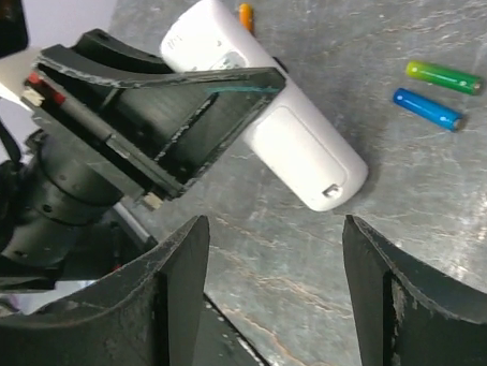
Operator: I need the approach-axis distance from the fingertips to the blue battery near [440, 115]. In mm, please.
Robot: It's 87 mm.
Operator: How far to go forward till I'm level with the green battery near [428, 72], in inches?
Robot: Approximately 4.4 in.
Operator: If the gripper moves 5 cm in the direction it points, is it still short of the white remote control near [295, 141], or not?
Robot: Yes.
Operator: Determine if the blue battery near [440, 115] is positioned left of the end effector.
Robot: No.
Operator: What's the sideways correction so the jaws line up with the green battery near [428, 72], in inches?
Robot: Just about 3.4 in to the right.
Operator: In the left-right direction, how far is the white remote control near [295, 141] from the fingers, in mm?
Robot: About 12 mm to the right.
